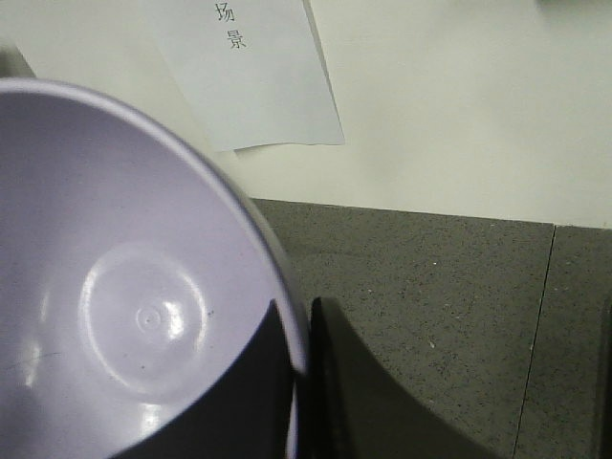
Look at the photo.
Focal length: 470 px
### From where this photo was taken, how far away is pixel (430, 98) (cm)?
51.9 cm

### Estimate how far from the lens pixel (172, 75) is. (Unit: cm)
64.2 cm

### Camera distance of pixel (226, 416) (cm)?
6.8 cm

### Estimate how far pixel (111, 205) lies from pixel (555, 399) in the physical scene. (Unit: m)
0.434 m

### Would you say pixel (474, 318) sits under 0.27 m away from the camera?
no

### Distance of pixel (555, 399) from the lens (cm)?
42.5 cm

